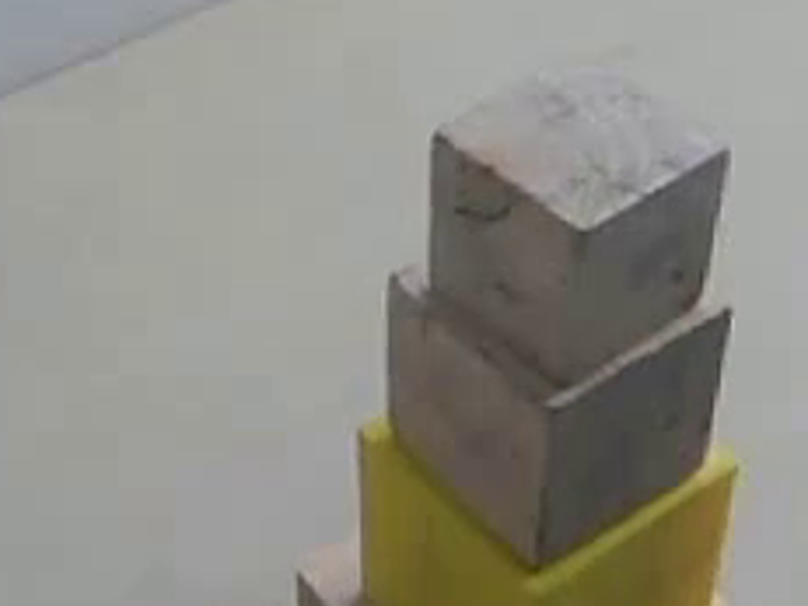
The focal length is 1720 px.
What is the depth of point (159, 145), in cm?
69.2
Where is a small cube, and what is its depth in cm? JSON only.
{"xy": [578, 197], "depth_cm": 30.3}
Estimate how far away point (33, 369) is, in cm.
60.4
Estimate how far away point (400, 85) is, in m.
0.711
